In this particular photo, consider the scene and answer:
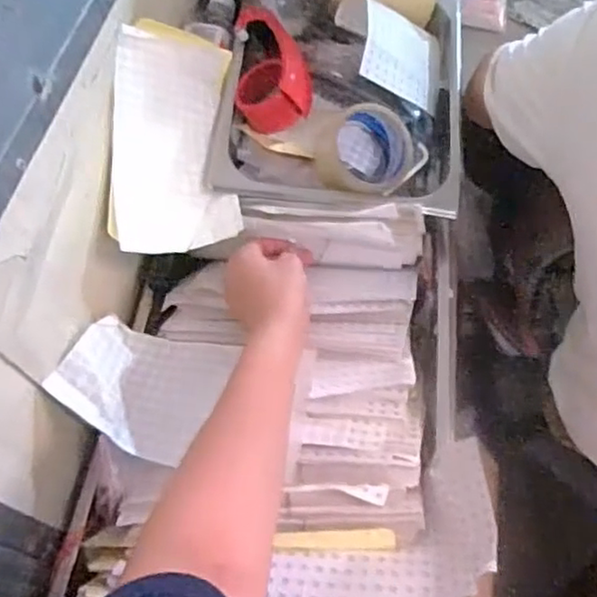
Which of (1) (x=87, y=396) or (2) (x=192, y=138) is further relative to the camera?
(2) (x=192, y=138)

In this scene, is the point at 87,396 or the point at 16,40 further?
the point at 87,396

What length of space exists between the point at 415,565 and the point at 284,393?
0.537ft

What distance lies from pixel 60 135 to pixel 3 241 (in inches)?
4.20

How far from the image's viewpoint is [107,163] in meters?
0.61

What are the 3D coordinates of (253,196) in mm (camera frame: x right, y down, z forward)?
(-44, -103, 644)

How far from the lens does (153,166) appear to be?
24.64 inches

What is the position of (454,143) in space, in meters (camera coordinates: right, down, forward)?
(0.170, -0.168, 0.667)

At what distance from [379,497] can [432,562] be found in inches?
2.60

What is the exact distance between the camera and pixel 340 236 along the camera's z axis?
637mm

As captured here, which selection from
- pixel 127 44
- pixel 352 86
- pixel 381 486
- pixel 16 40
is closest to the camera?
pixel 16 40

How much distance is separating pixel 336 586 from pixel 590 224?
1.266 ft

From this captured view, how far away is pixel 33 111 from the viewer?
19.25 inches

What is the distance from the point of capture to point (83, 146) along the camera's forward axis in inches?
22.25

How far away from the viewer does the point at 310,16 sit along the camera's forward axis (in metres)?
0.75

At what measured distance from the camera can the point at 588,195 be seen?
1.823ft

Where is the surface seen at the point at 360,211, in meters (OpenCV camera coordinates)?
(0.063, -0.087, 0.627)

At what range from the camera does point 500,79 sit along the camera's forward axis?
2.069ft

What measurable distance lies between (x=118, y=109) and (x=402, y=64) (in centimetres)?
30.5

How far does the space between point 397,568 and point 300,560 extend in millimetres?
76

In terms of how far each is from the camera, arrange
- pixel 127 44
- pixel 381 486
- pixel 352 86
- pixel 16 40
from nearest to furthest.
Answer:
1. pixel 16 40
2. pixel 381 486
3. pixel 127 44
4. pixel 352 86

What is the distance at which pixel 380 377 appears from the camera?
0.58m

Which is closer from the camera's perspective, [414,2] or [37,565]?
[37,565]
